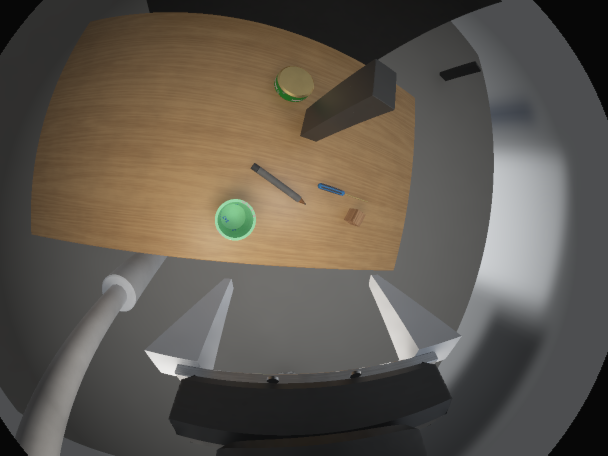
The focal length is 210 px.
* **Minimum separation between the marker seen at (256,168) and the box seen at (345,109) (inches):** 4
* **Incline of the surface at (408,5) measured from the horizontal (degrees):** 90
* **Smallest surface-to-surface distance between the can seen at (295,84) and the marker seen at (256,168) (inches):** 6
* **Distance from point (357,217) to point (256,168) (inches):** 10
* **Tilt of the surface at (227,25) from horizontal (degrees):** 0
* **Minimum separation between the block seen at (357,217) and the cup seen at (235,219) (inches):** 9
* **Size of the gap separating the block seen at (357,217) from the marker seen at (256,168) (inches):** 4
